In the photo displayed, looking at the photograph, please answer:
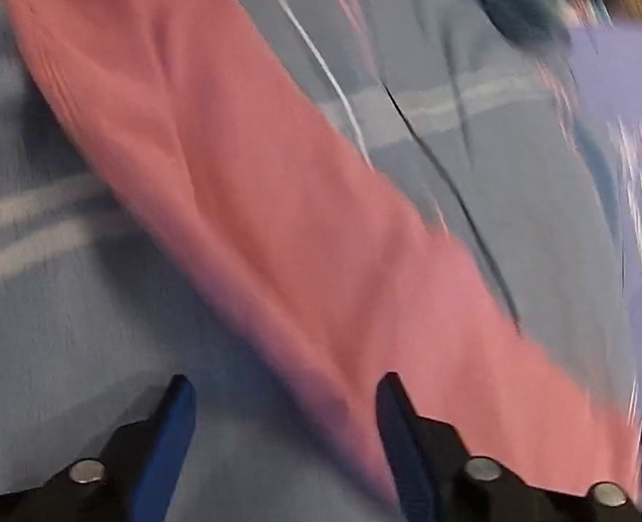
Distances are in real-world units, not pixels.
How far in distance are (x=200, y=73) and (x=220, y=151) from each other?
3.0 cm

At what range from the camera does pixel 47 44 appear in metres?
0.096

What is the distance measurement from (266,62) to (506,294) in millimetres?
181

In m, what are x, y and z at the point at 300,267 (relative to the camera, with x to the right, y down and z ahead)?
(-0.007, 0.002, 0.148)

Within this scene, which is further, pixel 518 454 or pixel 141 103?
pixel 518 454

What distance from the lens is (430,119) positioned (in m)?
0.275

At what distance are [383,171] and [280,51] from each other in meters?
0.067

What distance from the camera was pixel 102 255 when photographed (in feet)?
0.361

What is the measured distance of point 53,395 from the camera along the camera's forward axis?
3.64 inches

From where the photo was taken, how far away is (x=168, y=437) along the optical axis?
0.092m

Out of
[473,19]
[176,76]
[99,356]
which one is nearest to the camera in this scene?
[99,356]

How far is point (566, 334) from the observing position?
0.275 meters

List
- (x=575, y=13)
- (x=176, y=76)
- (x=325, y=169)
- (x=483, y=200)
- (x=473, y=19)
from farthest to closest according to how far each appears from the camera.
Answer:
1. (x=575, y=13)
2. (x=473, y=19)
3. (x=483, y=200)
4. (x=325, y=169)
5. (x=176, y=76)

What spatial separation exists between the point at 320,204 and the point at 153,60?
77 millimetres

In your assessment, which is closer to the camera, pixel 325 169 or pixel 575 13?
pixel 325 169

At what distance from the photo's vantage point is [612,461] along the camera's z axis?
25.0 cm

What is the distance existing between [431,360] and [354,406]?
0.048 meters

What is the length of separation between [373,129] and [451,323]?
3.59 inches

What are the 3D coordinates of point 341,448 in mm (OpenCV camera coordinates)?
(7, 60, 136)

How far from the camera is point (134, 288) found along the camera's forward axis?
11.4cm

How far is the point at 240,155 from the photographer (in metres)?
0.144

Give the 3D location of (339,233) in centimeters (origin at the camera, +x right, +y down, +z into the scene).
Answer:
(0.7, -1.0, 16.3)
